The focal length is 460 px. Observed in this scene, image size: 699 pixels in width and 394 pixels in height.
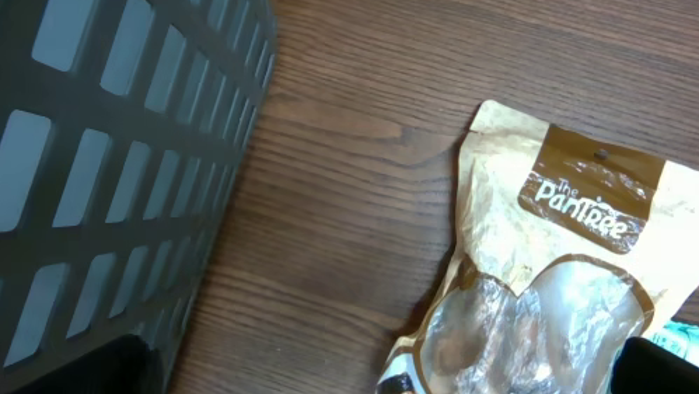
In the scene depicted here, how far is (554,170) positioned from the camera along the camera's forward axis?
261 mm

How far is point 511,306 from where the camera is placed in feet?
0.843

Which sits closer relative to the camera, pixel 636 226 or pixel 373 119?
pixel 636 226

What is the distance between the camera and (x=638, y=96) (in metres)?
0.289

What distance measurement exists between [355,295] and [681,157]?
0.761 feet

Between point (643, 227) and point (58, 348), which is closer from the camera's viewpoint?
point (58, 348)

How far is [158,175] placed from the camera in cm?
18.8

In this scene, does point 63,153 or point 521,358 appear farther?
point 521,358

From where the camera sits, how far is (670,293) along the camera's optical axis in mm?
250

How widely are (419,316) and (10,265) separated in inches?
9.02

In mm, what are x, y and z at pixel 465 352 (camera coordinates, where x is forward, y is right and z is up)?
(262, 68, -91)

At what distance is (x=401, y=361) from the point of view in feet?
0.891

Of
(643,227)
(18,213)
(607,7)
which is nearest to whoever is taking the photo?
(18,213)

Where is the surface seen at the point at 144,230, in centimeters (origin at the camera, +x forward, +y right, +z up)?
(19.0, -8.4, -1.4)

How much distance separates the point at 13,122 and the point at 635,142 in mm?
321

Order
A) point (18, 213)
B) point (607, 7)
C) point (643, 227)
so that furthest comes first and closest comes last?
point (607, 7), point (643, 227), point (18, 213)

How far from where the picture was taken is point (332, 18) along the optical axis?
1.015ft

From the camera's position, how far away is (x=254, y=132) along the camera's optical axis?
0.313 metres

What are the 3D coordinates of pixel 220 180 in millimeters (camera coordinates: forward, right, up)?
(272, -76, 10)

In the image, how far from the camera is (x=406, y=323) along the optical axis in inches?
11.70

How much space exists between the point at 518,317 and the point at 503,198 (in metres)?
0.069

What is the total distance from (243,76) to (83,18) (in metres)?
0.134

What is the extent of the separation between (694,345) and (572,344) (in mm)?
72
